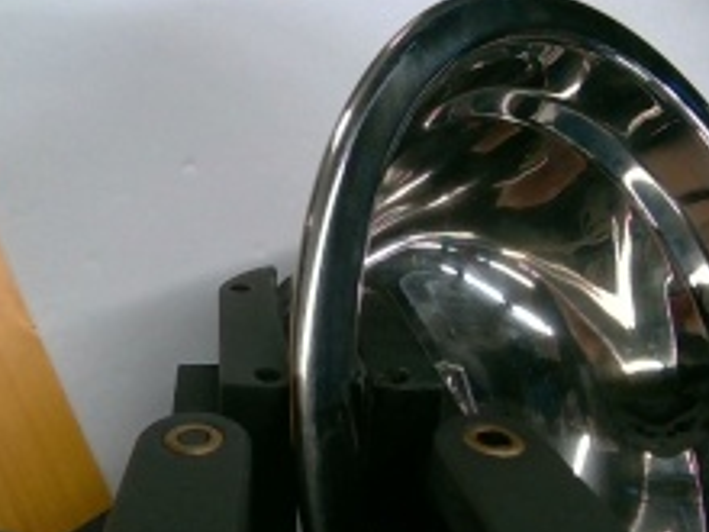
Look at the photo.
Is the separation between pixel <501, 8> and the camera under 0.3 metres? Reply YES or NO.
YES
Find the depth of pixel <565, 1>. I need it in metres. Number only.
0.143
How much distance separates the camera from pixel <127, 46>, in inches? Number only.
6.0
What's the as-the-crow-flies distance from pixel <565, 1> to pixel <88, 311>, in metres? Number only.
0.110
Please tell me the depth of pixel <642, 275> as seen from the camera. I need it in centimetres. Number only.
18.7
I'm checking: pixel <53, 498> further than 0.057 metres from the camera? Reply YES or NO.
YES
